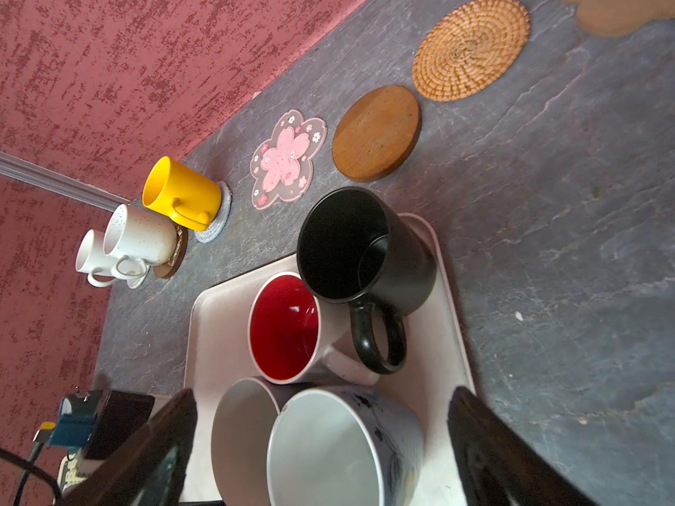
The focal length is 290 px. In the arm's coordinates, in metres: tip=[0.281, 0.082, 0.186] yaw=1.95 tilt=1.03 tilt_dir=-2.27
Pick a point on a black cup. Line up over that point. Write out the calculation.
Black cup: at (356, 247)
Spot straight below the gripper: (460, 390)
Offset right in the picture: about -0.068 m
Offset up in the picture: about 0.118 m
Picture right, in the arm's axes = (cos(yaw), sin(yaw)) = (cos(1.95), sin(1.95)) = (-0.370, 0.929)
Picture up, in the arm's axes = (-sin(yaw), cos(yaw)) = (-0.929, -0.370)
Move = offset right * picture right + offset up * picture up = -0.068 * (-0.370, 0.929) + 0.118 * (-0.929, -0.370) = (-0.084, -0.107) m
Goal = tip + move = (0.281, 0.082) + (-0.084, -0.107) = (0.197, -0.025) m
Distance to move = sqrt((-0.084)^2 + (-0.107)^2) = 0.136 m
Lined up to begin with (within 0.02 m)? 0.136 >= 0.02, so no
